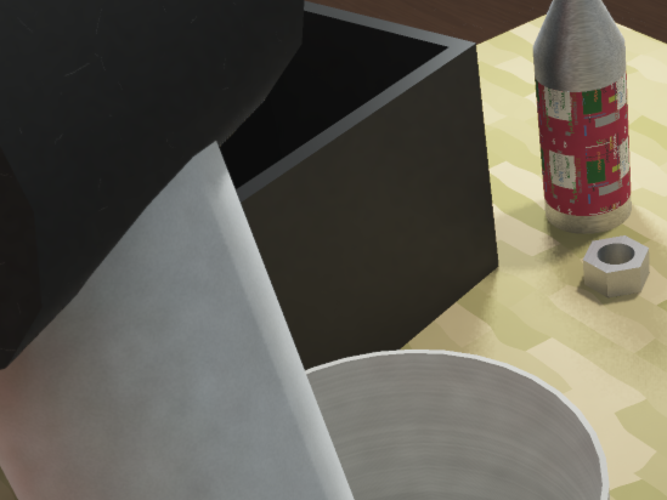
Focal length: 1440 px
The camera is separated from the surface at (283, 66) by 37.8 cm.
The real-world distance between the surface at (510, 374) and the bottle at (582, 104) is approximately 29.1 cm.
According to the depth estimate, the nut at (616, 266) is 93.3 cm from the camera.
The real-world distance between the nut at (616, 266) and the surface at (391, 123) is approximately 18.9 cm.
